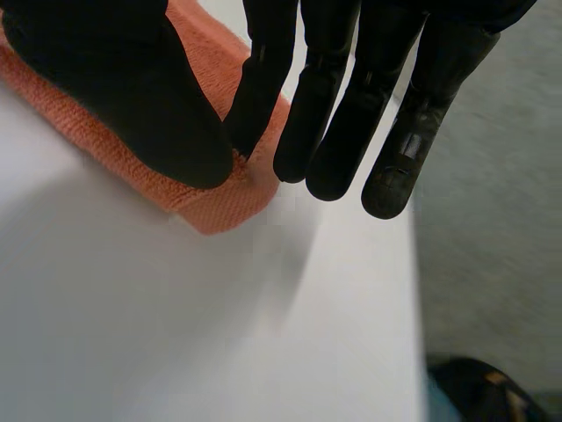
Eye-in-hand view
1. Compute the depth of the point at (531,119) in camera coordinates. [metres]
0.576 m
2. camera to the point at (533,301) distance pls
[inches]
30.4 in
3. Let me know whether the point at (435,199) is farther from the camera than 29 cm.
yes
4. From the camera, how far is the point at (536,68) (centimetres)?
53.6 cm
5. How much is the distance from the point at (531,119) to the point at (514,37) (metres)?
0.140 m
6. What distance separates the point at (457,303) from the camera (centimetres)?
82.8 cm
